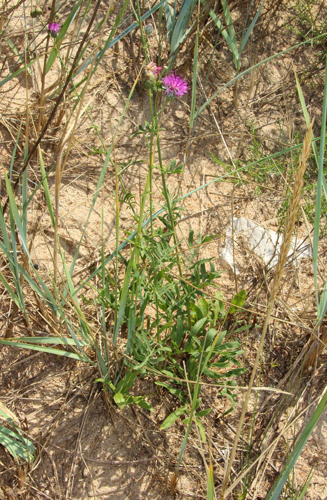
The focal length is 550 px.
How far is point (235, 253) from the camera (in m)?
1.037
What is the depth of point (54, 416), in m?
0.839
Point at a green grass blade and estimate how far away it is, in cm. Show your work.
Pixel: (194, 78)
Edges: (191, 129), (198, 12)
Apparent size = sqrt((198 - 191)**2 + (129 - 12)**2) = 117 px
Real size ~ 19.0 cm
Depth = focal length * real size / apparent size = 550 * 19.0 / 117 = 89.3 cm
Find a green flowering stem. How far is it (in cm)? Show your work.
Pixel: (151, 208)
Edges: (149, 90), (157, 340)
Apparent size = sqrt((157 - 149)**2 + (340 - 90)**2) = 250 px
Real size ~ 31.2 cm
Depth = focal length * real size / apparent size = 550 * 31.2 / 250 = 68.6 cm
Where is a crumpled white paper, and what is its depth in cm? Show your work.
Pixel: (261, 243)
Edges: (226, 238), (311, 250)
Apparent size = sqrt((311 - 226)**2 + (250 - 238)**2) = 86 px
Real size ~ 16.4 cm
Depth = focal length * real size / apparent size = 550 * 16.4 / 86 = 104.9 cm
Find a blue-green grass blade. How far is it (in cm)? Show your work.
Pixel: (82, 321)
Edges: (59, 246), (105, 379)
Apparent size = sqrt((105 - 59)**2 + (379 - 246)**2) = 141 px
Real size ~ 20.2 cm
Depth = focal length * real size / apparent size = 550 * 20.2 / 141 = 78.8 cm
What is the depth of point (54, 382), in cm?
86.3
